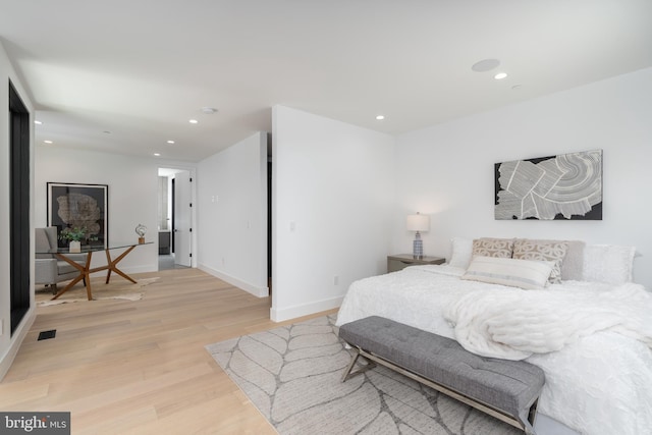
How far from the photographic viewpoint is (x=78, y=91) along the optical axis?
10.1ft

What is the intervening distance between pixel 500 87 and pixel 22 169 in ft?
16.2

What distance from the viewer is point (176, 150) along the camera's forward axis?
5773mm

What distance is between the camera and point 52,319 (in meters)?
3.59

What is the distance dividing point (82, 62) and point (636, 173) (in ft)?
16.1

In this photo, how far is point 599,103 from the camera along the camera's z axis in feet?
9.62

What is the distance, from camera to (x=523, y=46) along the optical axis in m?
2.28

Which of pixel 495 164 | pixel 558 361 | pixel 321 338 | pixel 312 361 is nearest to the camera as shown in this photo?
pixel 558 361

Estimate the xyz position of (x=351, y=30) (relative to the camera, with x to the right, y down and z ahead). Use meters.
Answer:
(0.18, -1.27, 2.07)

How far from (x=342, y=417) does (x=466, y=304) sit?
3.63 feet

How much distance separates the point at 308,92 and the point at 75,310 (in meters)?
4.00

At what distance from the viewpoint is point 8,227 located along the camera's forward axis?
97.0 inches

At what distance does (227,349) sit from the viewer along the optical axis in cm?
281

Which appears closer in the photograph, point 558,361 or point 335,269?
point 558,361

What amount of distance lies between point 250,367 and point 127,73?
2748mm

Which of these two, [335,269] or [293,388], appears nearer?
[293,388]

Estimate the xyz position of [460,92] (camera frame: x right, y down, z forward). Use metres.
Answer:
(1.38, -1.28, 3.13)

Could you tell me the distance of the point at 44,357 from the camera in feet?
8.68

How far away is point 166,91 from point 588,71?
3.95 m

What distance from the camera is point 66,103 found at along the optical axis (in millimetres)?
3395

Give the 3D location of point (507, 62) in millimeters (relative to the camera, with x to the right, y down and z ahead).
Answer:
(1504, -1280, 2527)

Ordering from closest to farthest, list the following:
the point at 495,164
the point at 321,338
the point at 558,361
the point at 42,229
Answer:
the point at 558,361 → the point at 321,338 → the point at 495,164 → the point at 42,229
